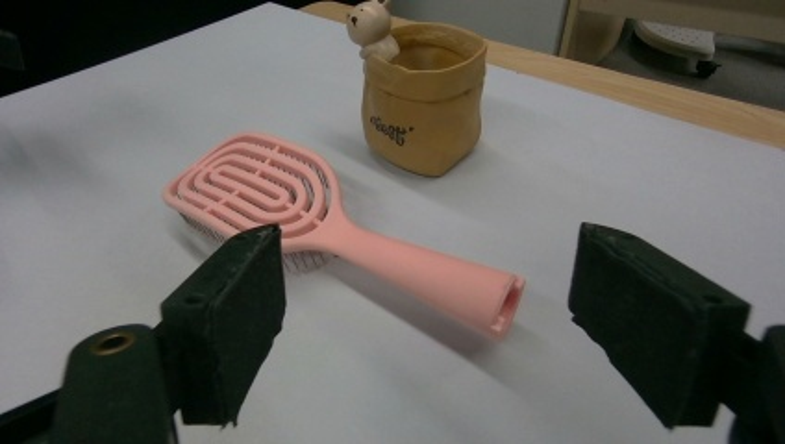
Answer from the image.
Question: Suppose the image is mirrored top-to-bottom; is the pink hairbrush then positioned higher in it than the handle?
(A) yes (B) no
Answer: B

Question: If the camera had to face the pink hairbrush squarely, which way would it rotate, left or right?
(A) right (B) left
Answer: B

Question: To move the pink hairbrush closer to the middle of the picture, which way would it have to go, left or right?
(A) left (B) right
Answer: B

